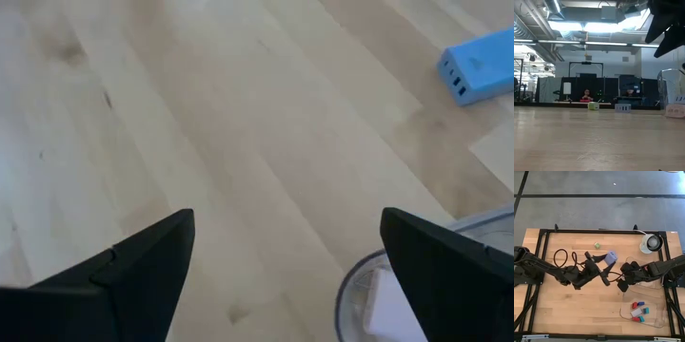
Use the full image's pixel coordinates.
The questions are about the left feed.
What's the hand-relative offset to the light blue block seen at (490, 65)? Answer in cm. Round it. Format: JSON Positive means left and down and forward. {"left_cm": -17, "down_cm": -5, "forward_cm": 16}
